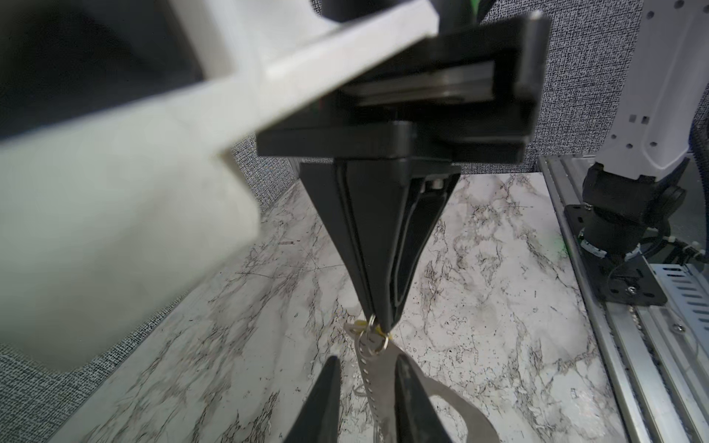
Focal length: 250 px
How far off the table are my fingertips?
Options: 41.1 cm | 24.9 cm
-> 24.9 cm
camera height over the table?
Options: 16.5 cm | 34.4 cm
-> 34.4 cm
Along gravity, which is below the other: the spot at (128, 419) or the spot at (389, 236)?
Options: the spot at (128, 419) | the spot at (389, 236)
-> the spot at (128, 419)
